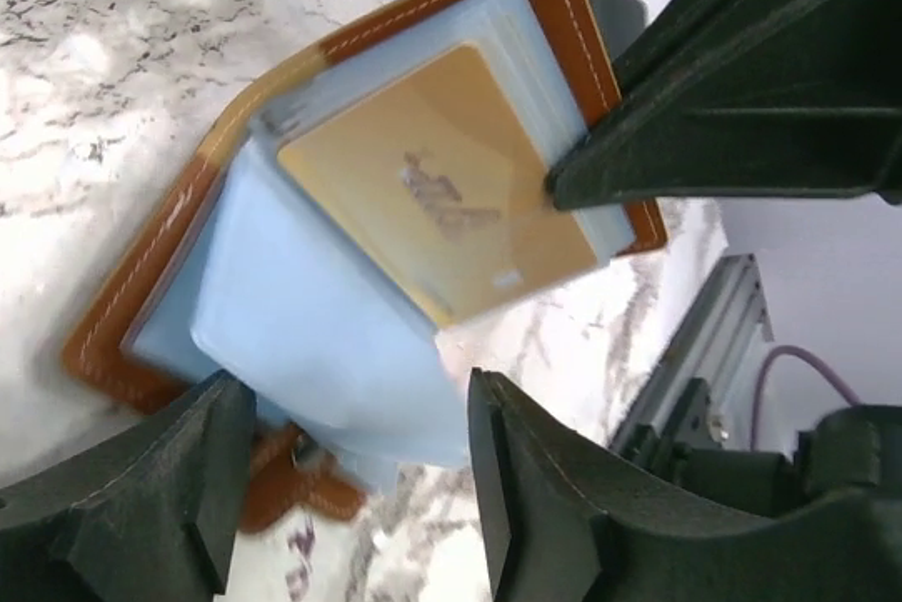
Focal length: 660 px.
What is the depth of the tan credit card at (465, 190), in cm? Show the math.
True size ≈ 5.1 cm
Endpoints: (364, 249), (534, 150)
Apparent size = √((534 - 364)² + (249 - 150)²) = 197 px
Distance = focal length × true size / apparent size = 660 × 5.1 / 197 = 17.1 cm
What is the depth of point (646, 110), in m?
0.154
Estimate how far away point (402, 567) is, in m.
0.221
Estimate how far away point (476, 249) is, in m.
0.184
